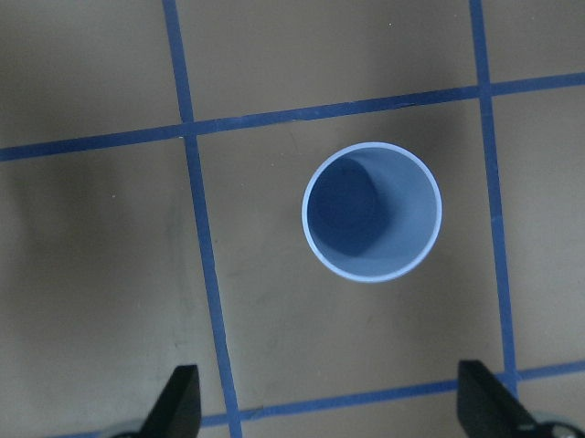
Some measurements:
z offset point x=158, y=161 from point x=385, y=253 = 2.2 in
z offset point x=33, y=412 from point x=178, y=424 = 9.0 in
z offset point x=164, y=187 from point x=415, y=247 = 3.3 in
